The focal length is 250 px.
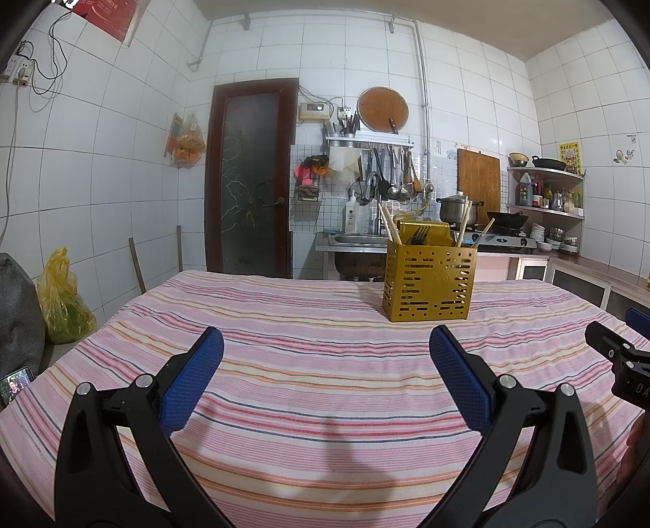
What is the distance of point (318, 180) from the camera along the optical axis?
161.8 centimetres

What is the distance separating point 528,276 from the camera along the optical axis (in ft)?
3.92

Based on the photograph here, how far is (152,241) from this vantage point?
1349 millimetres

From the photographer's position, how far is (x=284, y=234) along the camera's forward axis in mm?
1718

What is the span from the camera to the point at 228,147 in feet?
5.22

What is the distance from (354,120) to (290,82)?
557mm

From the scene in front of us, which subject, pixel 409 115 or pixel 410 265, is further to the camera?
pixel 409 115

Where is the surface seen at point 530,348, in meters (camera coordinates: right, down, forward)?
(0.311, 0.136, 0.265)

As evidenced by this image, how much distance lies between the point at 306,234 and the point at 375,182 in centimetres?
57.2

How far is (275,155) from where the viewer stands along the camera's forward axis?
1.60 m

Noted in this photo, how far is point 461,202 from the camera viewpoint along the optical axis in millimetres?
1276

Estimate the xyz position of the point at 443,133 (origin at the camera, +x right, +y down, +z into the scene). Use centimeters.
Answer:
(89.3, -94.3, 156.6)

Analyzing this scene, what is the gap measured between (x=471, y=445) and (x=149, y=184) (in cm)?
177.7

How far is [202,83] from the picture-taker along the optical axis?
144.8 centimetres

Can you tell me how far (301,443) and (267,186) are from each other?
5.487 feet

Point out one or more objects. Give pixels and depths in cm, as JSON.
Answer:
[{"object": "table", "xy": [325, 386], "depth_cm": 23.9}, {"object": "yellow perforated utensil caddy", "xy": [429, 282], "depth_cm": 38.8}]

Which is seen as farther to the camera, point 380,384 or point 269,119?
point 269,119

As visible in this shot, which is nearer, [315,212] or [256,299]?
[256,299]
